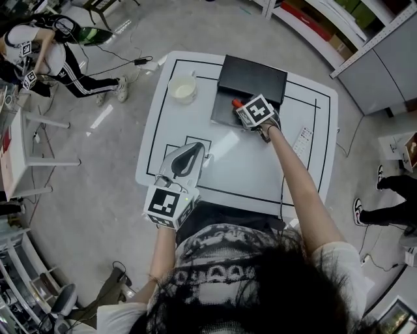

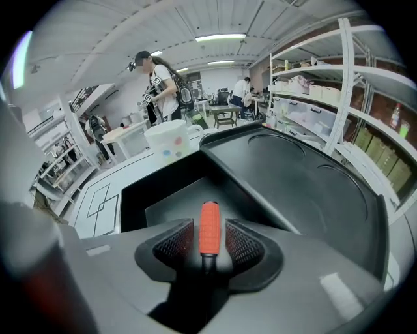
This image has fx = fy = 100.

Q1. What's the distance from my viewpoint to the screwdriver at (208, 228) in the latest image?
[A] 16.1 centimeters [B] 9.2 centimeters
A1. [B] 9.2 centimeters

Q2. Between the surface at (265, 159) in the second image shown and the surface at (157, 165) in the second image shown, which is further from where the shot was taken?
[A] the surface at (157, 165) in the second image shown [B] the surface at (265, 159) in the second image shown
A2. [A] the surface at (157, 165) in the second image shown

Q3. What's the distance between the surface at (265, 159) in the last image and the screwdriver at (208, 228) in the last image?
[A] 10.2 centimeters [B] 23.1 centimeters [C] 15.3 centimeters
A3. [A] 10.2 centimeters

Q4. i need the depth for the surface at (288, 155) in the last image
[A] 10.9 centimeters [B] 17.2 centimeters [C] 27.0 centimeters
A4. [A] 10.9 centimeters

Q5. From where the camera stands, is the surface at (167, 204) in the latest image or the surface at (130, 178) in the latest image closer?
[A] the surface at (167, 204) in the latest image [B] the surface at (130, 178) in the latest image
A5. [A] the surface at (167, 204) in the latest image

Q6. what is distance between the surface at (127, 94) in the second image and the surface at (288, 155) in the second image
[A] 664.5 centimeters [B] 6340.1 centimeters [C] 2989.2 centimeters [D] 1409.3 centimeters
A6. [A] 664.5 centimeters

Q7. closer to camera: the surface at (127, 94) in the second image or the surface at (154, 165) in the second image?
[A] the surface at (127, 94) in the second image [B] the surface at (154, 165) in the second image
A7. [B] the surface at (154, 165) in the second image

